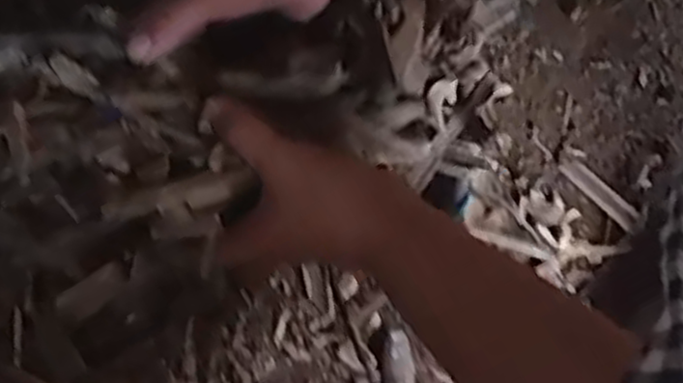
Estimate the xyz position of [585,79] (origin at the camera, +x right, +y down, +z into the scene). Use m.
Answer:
(0.176, -0.082, 0.572)

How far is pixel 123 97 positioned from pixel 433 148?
0.197 metres

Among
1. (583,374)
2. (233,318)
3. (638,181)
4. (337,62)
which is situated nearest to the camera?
(583,374)

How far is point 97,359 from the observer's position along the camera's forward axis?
45.1 cm

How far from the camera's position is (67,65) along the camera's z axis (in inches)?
15.53

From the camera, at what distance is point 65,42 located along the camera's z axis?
41.4 centimetres

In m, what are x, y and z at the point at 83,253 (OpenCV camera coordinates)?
(-0.145, 0.035, 0.423)

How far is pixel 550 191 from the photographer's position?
1.818 feet

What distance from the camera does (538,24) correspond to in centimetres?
57.4

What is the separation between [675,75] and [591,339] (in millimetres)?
301

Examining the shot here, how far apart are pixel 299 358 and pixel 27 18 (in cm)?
29.8

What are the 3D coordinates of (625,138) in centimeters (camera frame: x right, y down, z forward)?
(20.1, -3.8, 56.7)

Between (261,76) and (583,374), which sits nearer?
(583,374)

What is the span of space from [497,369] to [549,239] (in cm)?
20.5

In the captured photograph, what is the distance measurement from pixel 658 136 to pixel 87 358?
418 mm

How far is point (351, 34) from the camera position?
1.501 ft

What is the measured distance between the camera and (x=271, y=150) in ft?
1.234

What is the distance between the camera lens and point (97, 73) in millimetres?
411

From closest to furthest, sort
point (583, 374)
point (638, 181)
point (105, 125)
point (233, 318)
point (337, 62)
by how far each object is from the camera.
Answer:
point (583, 374) < point (105, 125) < point (337, 62) < point (233, 318) < point (638, 181)

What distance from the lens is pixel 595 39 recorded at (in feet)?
1.899

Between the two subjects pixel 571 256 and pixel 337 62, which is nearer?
pixel 337 62

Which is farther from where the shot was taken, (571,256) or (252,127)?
(571,256)

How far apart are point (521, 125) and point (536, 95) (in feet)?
0.085
